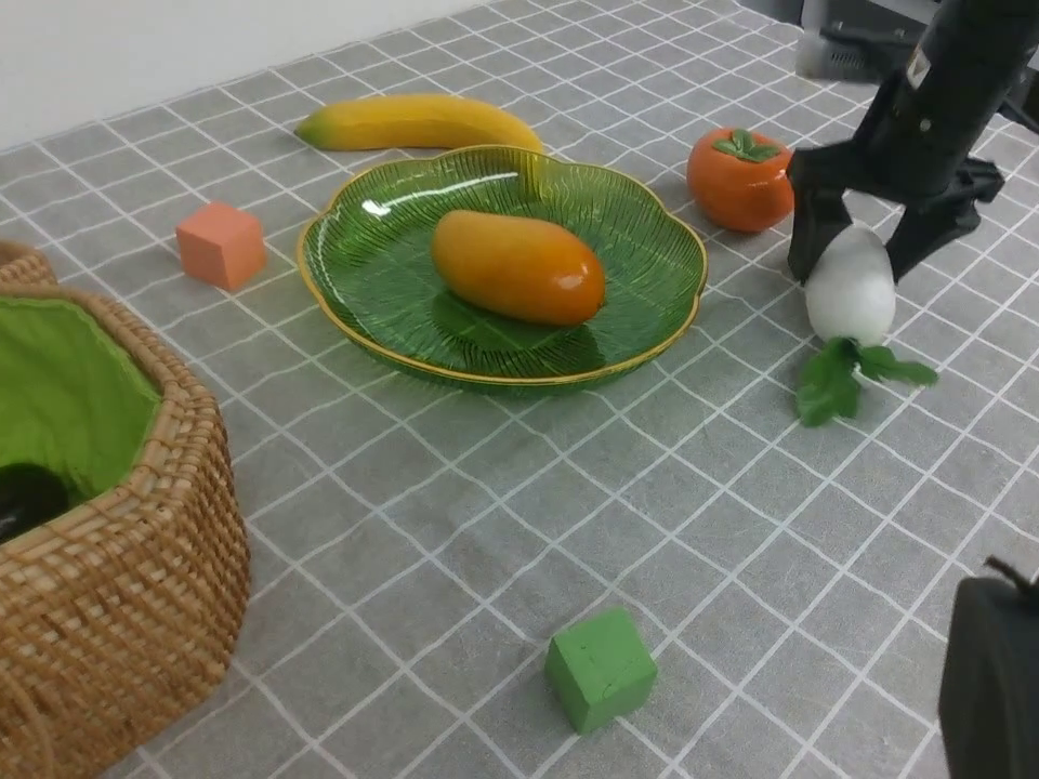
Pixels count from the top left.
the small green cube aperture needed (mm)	46
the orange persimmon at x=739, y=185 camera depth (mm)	726
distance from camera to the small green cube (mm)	425
